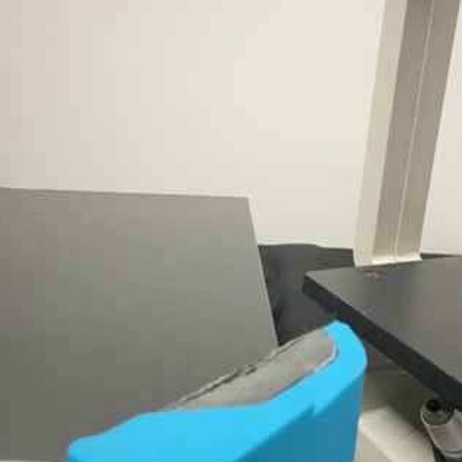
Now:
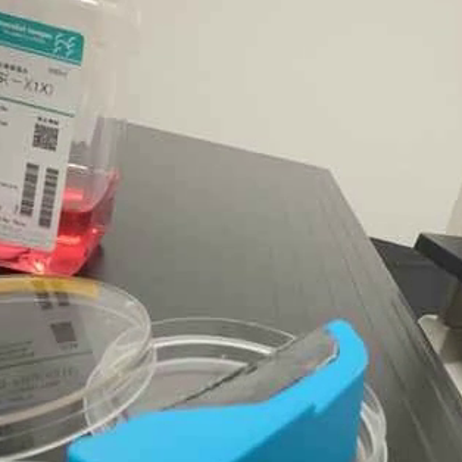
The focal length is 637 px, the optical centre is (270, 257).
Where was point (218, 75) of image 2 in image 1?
[139, 109]
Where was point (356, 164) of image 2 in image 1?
[300, 174]
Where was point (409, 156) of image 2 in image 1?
[353, 157]
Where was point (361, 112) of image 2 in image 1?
[294, 121]
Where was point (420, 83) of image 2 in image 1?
[348, 79]
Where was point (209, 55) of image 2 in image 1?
[125, 90]
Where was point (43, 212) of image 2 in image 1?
out of view
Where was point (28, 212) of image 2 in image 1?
out of view
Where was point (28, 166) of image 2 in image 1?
out of view
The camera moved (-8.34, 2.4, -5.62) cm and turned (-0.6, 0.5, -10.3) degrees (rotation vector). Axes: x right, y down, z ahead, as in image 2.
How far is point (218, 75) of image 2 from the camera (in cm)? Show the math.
In image 1: (139, 109)
Lens distortion: small
With the camera's turn undone = (139, 109) rotated by (0.6, -0.5, 10.3) degrees = (162, 80)
Parallax in x = 162 - 218 = -56 px
Pixels from centre = 162 - 270 = -108 px
Depth = (focal length · move right - pixels from centre · move ahead) / parallax = (637 · (-8.34) - (-108) · (-5.62)) / (-56) = (-5312.58 - 606.96) / (-56) = -5919.54 / (-56) = 105.7 cm
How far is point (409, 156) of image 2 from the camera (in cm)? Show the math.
In image 1: (353, 157)
Lens distortion: small
With the camera's turn undone = (353, 157) rotated by (0.6, -0.5, 10.3) degrees = (365, 166)
Parallax in x = 365 - 409 = -44 px
Pixels from centre = 365 - 270 = 95 px
Depth = (focal length · move right - pixels from centre · move ahead) / parallax = (637 · (-8.34) - 95 · (-5.62)) / (-44) = (-5312.58 - (-533.9)) / (-44) = -4778.68 / (-44) = 108.6 cm
